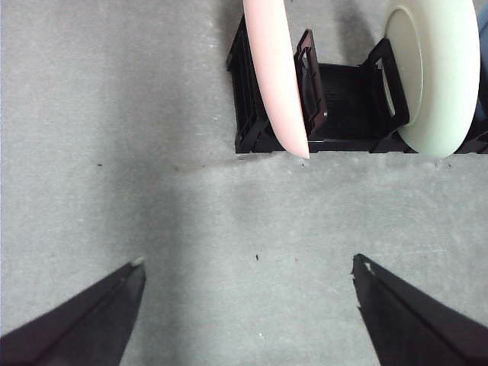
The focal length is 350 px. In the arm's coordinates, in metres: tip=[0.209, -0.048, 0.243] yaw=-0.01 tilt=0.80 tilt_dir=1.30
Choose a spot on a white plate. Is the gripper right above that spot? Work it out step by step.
White plate: at (432, 36)
Where the gripper would land: (189, 309)
Error right in the picture ~ 0.170 m
Error up in the picture ~ 0.204 m
Picture right, in the arm's axes = (cos(yaw), sin(yaw)) = (cos(-0.01), sin(-0.01)) = (1.000, -0.010)
Picture up, in the arm's axes = (-sin(yaw), cos(yaw)) = (0.010, 1.000)
Move = error right * picture right + error up * picture up = 0.170 * (1.000, -0.010) + 0.204 * (0.010, 1.000) = (0.172, 0.202) m
Target = tip + move = (0.209, -0.048) + (0.172, 0.202) = (0.381, 0.154) m
Length of the move = sqrt(0.172**2 + 0.202**2) = 0.265 m
Lined up (within 0.02 m)? 0.265 >= 0.02, so no
